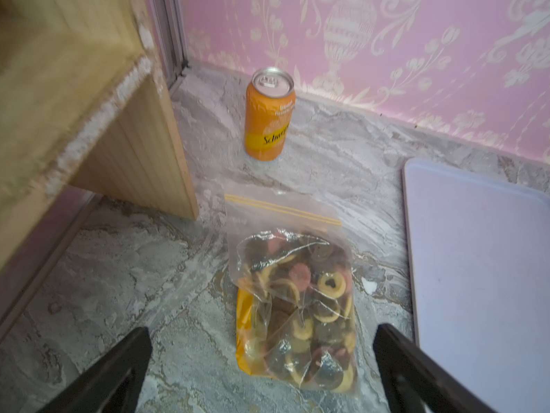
Which way is the lilac tray @ [505, 293] from the gripper, left or right?
right
Move the jaws to point at the orange can @ [269, 94]: how far each way, in centimeters? Roughly is fine.
right 1 and up 7
How much approach distance remains between the fingertips and the orange can @ [269, 94], in centimeters? Roughly is fine.
24
How far should I advance the hand so its fingertips are level with the lilac tray @ [505, 293], in centimeters? Roughly is fine.
17
For alignment with the ziploc bag @ [290, 255], what lateral step should the arm take, in centimeters? Roughly is fine.
right 3
how far left or right do the fingers have to go to be in line with the yellow zip strip @ [228, 198]
(Unit: centimeters) Roughly is fine.
left 5
How far is the yellow zip strip @ [228, 198] in front of your fingers, counting only the direction they point, in centimeters? Roughly is fine.
24
